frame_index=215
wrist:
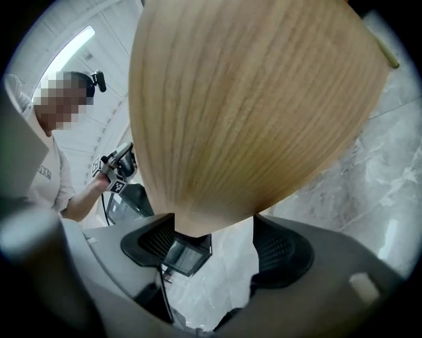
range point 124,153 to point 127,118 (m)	2.37
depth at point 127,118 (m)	1.70
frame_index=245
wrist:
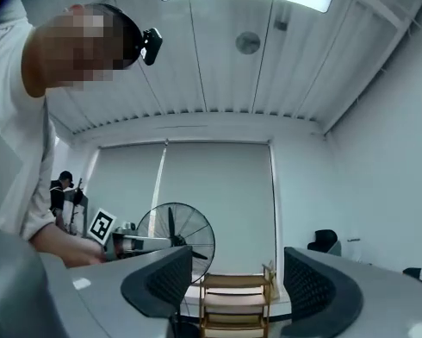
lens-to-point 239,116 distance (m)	1.97
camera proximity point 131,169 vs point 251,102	point 251,102
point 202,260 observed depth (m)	1.00
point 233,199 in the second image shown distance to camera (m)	1.70
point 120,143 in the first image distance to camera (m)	1.80
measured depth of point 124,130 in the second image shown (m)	2.24
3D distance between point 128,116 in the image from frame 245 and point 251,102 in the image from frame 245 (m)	2.17
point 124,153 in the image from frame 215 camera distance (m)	0.29
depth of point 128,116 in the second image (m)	2.25
